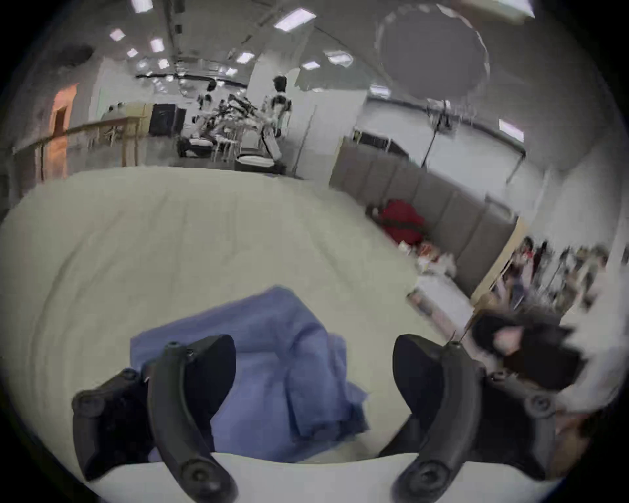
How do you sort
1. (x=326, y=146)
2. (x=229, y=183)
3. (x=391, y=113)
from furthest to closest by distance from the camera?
(x=391, y=113) > (x=326, y=146) > (x=229, y=183)

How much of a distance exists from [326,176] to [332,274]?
2698 millimetres

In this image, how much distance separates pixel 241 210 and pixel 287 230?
0.151 m

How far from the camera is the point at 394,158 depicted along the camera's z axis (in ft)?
2.787

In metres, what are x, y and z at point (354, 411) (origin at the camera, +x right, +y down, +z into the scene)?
(0.046, 0.186, 0.162)

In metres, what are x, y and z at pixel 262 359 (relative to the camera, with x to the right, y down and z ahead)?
(-0.063, 0.130, 0.197)

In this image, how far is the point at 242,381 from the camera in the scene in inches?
6.46

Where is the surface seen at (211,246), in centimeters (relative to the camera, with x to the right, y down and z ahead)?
(-20.4, -1.1, 33.3)

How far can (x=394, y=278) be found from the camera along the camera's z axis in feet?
1.575

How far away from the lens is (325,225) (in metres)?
0.617

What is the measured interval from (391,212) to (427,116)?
22.399 ft

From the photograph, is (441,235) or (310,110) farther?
(310,110)

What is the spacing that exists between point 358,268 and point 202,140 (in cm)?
362.8

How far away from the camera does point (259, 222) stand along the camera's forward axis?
18.90 inches

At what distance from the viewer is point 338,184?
118.4 cm

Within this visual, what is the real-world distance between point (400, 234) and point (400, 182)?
12.09 inches

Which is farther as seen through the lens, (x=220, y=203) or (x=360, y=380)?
(x=220, y=203)

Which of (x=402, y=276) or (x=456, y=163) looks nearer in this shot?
(x=402, y=276)

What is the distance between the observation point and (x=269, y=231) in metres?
0.457

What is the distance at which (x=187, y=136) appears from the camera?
2405mm

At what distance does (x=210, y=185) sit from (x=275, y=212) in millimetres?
294

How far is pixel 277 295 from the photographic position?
28.0 cm

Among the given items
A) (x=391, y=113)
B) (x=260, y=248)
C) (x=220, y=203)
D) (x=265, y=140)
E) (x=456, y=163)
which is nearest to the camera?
(x=260, y=248)
